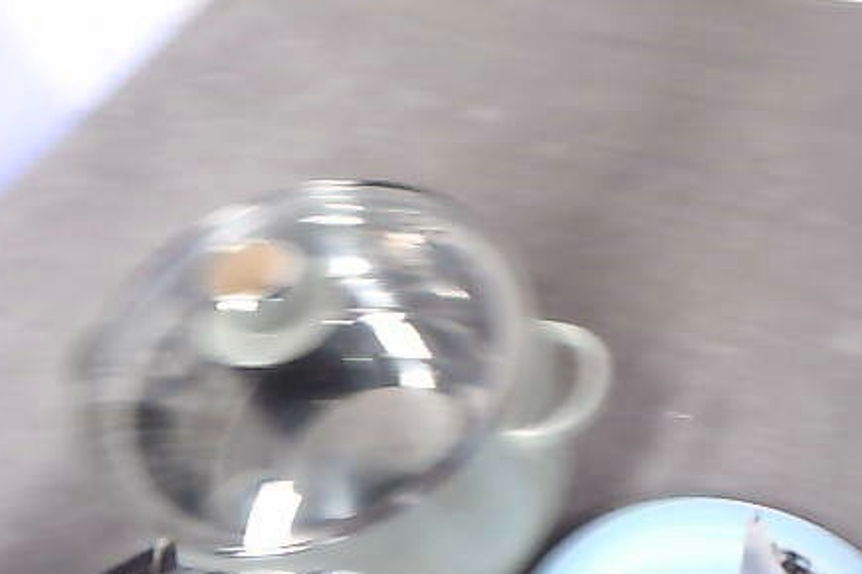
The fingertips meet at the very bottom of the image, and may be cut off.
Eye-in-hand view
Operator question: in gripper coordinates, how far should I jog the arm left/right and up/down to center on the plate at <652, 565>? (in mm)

99 mm to the right, 185 mm down

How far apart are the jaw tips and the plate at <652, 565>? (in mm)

about 361 mm

